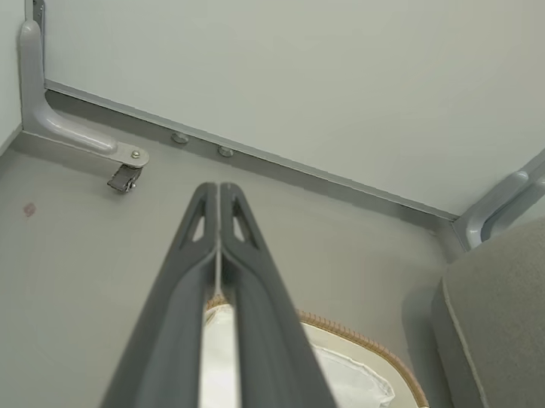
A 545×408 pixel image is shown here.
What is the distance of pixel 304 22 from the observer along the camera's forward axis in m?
0.578

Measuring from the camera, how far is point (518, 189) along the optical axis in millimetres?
850

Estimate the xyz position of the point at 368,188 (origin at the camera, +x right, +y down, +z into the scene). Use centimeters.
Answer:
(21.1, -3.7, 86.0)

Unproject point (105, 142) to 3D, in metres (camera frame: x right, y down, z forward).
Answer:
(-0.279, -0.104, 0.582)

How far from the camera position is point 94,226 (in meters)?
0.573

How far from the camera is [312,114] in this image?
70.8 cm

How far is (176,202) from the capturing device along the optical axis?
0.683m

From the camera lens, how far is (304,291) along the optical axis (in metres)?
0.684

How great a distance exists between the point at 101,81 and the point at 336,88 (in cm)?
43.2

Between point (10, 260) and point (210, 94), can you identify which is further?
point (210, 94)

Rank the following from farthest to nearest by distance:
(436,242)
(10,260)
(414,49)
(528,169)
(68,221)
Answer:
(436,242)
(528,169)
(414,49)
(68,221)
(10,260)

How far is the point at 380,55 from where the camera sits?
2.069 feet

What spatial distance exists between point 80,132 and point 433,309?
67.7 cm

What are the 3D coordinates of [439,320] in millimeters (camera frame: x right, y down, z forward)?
(272, 190, 669)

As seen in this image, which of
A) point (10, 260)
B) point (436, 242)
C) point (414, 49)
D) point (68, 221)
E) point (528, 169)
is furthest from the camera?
point (436, 242)

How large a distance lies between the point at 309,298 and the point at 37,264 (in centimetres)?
45.1

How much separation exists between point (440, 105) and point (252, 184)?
15.13 inches

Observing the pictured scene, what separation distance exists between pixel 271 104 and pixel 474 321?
1.543 feet

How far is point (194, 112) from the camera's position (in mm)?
691

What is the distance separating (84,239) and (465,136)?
2.376 ft

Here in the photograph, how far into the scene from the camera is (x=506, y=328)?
553 millimetres

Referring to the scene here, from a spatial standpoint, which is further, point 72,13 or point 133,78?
point 133,78

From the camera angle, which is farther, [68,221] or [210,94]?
[210,94]
